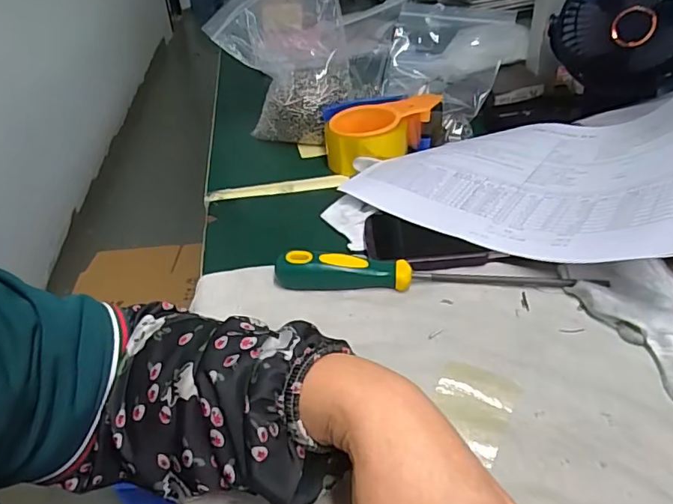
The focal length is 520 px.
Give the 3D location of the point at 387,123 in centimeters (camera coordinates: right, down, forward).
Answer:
(5.6, -14.4, 58.0)

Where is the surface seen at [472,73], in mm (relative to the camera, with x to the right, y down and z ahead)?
(180, -239, 699)

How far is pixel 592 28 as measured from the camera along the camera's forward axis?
23.90 inches

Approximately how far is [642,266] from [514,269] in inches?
3.56

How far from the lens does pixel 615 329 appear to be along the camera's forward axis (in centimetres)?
37.1

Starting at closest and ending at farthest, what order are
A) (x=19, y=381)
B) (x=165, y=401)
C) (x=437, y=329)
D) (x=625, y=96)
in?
(x=19, y=381)
(x=165, y=401)
(x=437, y=329)
(x=625, y=96)

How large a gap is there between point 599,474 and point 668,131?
0.30m

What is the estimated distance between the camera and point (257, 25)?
0.64 m

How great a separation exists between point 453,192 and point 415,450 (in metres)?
0.32

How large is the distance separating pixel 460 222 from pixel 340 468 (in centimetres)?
25.8

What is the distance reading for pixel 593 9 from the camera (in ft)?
1.93

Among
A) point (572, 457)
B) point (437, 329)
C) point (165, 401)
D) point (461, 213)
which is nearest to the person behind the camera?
point (165, 401)

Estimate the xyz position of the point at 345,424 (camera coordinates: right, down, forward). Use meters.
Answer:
(0.003, 0.074, 0.223)

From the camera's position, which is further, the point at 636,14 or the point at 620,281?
the point at 636,14

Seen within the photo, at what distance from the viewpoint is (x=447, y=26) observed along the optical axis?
0.70 meters

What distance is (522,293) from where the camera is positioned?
407 millimetres

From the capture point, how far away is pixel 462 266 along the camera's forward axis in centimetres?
43.1

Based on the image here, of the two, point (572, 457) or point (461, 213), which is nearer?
point (572, 457)

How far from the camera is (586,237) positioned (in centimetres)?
40.1

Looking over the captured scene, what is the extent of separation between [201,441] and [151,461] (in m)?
0.04

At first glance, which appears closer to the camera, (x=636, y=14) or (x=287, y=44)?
(x=636, y=14)

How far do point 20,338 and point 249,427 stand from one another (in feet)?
0.38

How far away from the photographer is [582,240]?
0.40m
